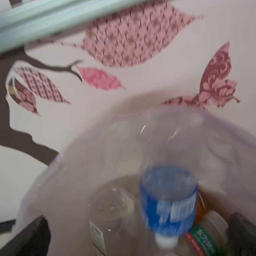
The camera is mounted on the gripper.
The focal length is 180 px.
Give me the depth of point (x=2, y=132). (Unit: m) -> Around 0.359 meters.
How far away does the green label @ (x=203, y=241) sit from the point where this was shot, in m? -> Its depth is about 0.255 meters.
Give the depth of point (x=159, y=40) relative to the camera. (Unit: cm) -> About 26.8 centimeters from the camera.
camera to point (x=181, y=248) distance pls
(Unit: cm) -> Its depth is about 24.8 centimeters.
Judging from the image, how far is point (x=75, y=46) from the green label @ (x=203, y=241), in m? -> Straight line: 0.311 meters.
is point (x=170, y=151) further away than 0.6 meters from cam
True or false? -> false
